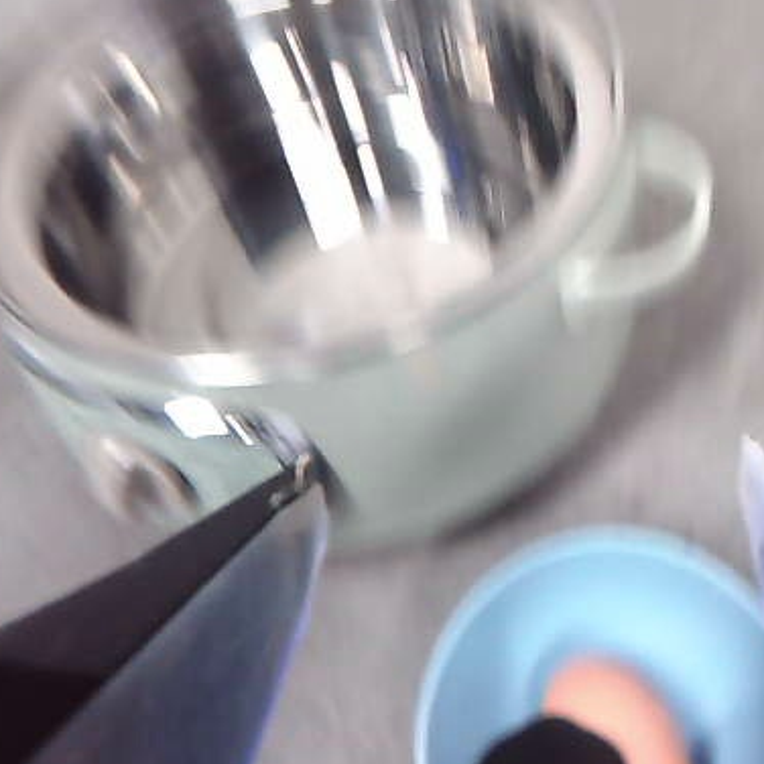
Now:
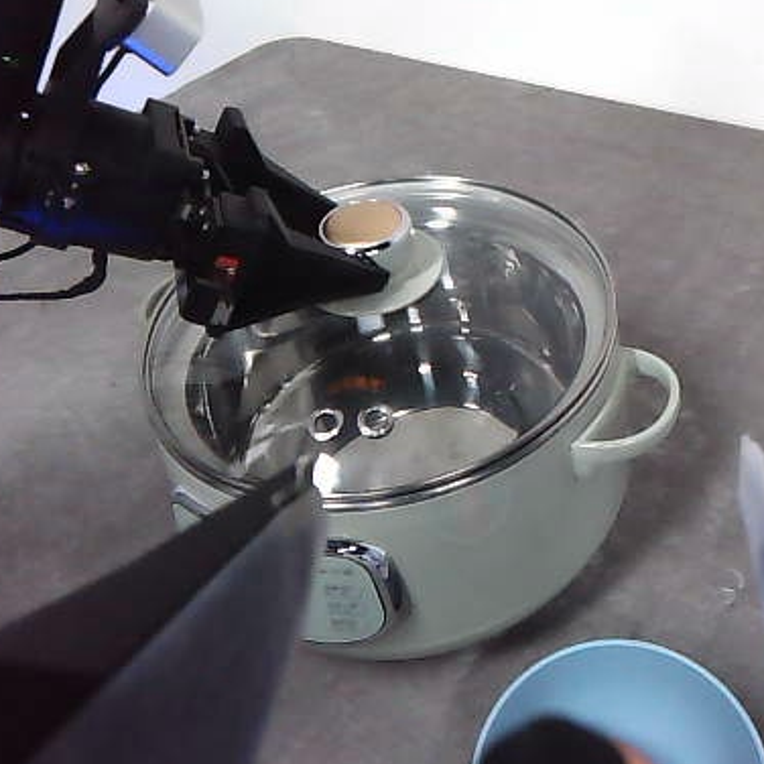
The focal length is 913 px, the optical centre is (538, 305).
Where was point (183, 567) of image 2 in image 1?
on the gripper
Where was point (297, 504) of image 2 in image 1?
on the gripper
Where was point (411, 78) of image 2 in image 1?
out of view
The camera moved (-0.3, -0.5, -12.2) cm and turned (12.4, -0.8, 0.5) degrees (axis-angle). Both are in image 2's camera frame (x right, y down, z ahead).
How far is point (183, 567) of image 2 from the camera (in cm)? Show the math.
Same point in image 1: it moves with the camera, so can't triangulate
Estimated depth ≈ 9.3 cm
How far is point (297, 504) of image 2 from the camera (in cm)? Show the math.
Same point in image 1: it moves with the camera, so can't triangulate
Estimated depth ≈ 11.3 cm
